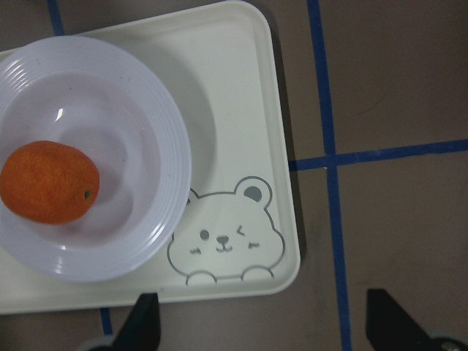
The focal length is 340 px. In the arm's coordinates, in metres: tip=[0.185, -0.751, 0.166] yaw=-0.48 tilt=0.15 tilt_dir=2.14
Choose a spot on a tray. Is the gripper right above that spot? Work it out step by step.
Tray: pixel (232, 246)
Going straight down, the gripper lands at: (272, 233)
Error right in the image: about -0.038 m
Error up in the image: about -0.014 m
Image right, in the arm's axes = (cos(yaw), sin(yaw)) = (cos(-0.48), sin(-0.48)) = (0.887, -0.462)
Image up, in the arm's axes = (-sin(yaw), cos(yaw)) = (0.462, 0.887)
Move = error right * image right + error up * image up = -0.038 * (0.887, -0.462) + (-0.014) * (0.462, 0.887) = (-0.040, 0.005) m
New position = tip + move = (0.185, -0.751) + (-0.040, 0.005) = (0.145, -0.746) m
Length of the move = sqrt((-0.040)^2 + 0.005^2) = 0.040 m
Lined up (within 0.02 m)? 0.040 >= 0.02, so no
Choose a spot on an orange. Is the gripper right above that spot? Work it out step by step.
Orange: pixel (49, 179)
Going straight down, the gripper lands at: (272, 233)
Error right in the image: about -0.169 m
Error up in the image: about 0.055 m
Image right, in the arm's axes = (cos(yaw), sin(yaw)) = (cos(-0.48), sin(-0.48)) = (0.887, -0.462)
Image up, in the arm's axes = (-sin(yaw), cos(yaw)) = (0.462, 0.887)
Move = error right * image right + error up * image up = -0.169 * (0.887, -0.462) + 0.055 * (0.462, 0.887) = (-0.124, 0.127) m
New position = tip + move = (0.185, -0.751) + (-0.124, 0.127) = (0.061, -0.624) m
Length of the move = sqrt((-0.124)^2 + 0.127^2) = 0.177 m
Lined up (within 0.02 m)? 0.177 >= 0.02, so no
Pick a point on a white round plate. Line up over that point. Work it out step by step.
White round plate: pixel (77, 91)
Going straight down, the gripper lands at: (272, 233)
Error right in the image: about -0.172 m
Error up in the image: about 0.133 m
Image right, in the arm's axes = (cos(yaw), sin(yaw)) = (cos(-0.48), sin(-0.48)) = (0.887, -0.462)
Image up, in the arm's axes = (-sin(yaw), cos(yaw)) = (0.462, 0.887)
Move = error right * image right + error up * image up = -0.172 * (0.887, -0.462) + 0.133 * (0.462, 0.887) = (-0.091, 0.197) m
New position = tip + move = (0.185, -0.751) + (-0.091, 0.197) = (0.094, -0.554) m
Length of the move = sqrt((-0.091)^2 + 0.197^2) = 0.217 m
Lined up already (within 0.02 m)? 0.217 >= 0.02, so no
